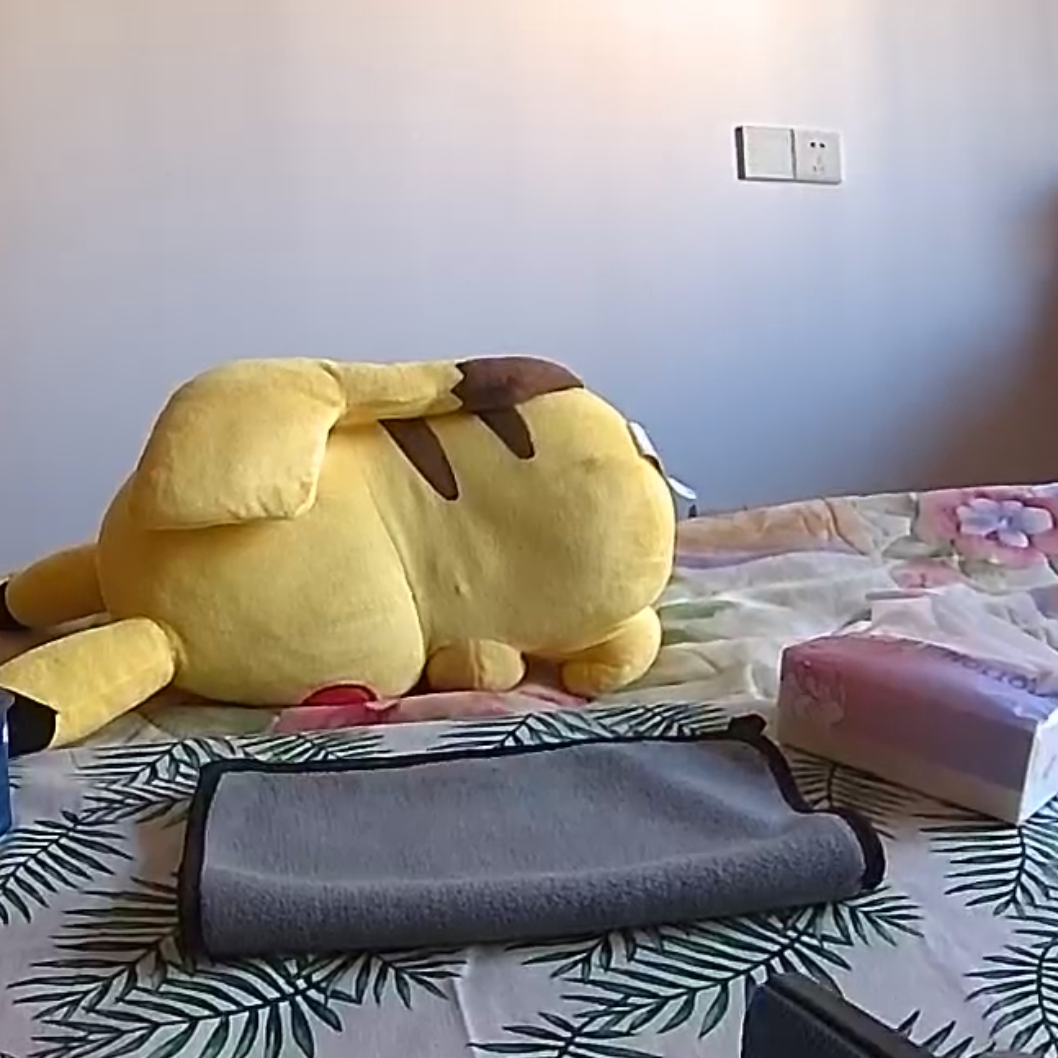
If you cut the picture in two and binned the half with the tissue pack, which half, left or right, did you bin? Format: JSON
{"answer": "right"}
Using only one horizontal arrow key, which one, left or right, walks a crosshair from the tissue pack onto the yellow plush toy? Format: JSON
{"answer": "left"}
